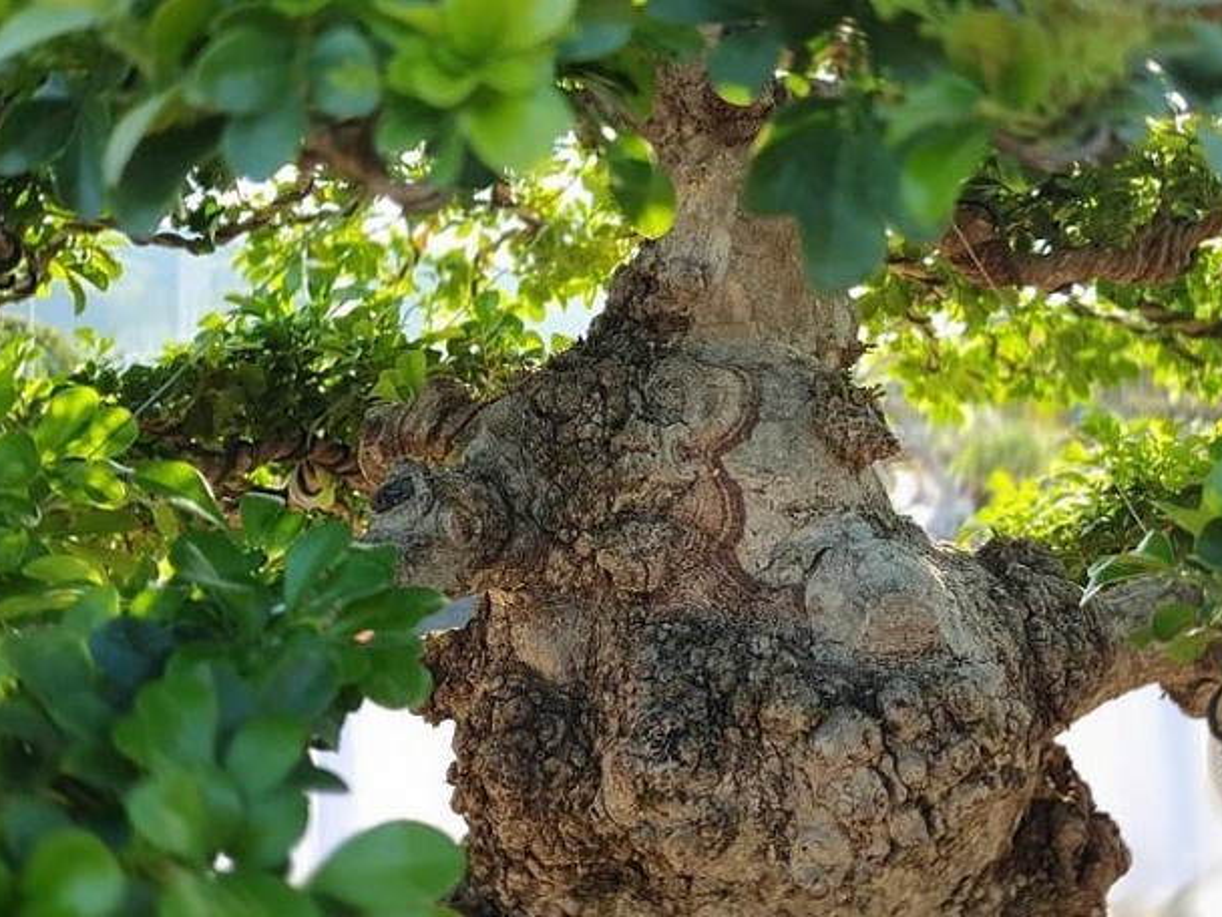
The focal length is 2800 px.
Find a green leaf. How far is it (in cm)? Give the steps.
Pixel: (827, 188)
Edges: (802, 103), (855, 282)
Span in pixels = √((855 − 802)² + (282 − 103)²) = 187 px
Actual span ≈ 4.8 cm
Depth = focal length × actual span ÷ span in pixels = 2800 × 4.8 ÷ 187 = 71.9 cm
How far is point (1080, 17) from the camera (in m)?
0.668
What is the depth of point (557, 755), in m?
1.050
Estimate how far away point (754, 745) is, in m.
1.006
